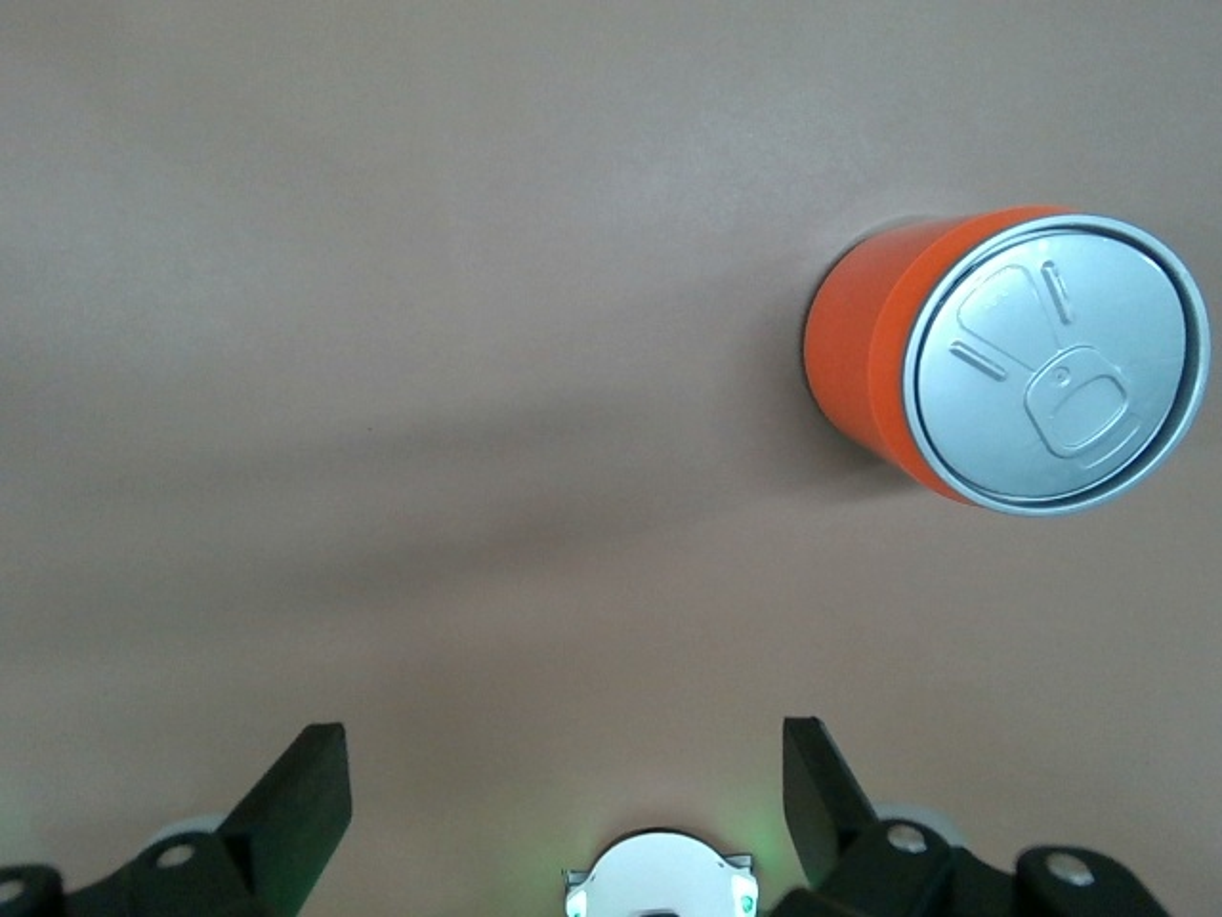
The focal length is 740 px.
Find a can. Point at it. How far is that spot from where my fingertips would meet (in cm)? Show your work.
Where the fingertips would meet: at (567, 730), depth ≈ 16.4 cm
Can: at (1016, 354), depth ≈ 39.5 cm
Forward = object depth − fingertip depth = 39.5 − 16.4 = 23.1 cm
Right of the fingertips ≈ 22.6 cm
Down from the fingertips ≈ -11.7 cm
Straight-line distance = √(forward² + right² + down²) = √(23.1² + 22.6² + (-11.7)²) = 34.4 cm
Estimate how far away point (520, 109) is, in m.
0.553
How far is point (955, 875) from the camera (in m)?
0.100
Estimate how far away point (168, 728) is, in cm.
68.2
